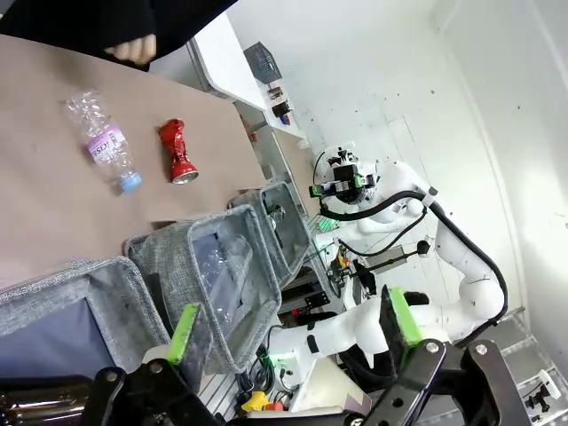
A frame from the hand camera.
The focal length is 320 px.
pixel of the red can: column 177, row 151
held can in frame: nope
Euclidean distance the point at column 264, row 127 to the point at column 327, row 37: 1.7 m
